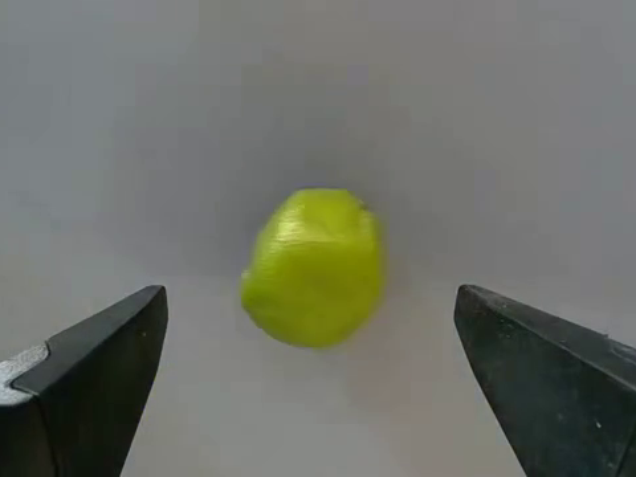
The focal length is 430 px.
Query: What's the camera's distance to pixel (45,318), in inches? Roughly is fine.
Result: 7 in
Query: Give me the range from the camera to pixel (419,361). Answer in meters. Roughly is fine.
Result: 0.18 m
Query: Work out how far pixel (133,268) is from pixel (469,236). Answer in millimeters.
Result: 137 mm
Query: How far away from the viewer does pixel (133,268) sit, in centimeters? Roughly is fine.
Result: 18 cm
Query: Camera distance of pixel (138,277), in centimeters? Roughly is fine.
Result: 18 cm
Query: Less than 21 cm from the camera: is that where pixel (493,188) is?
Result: Yes
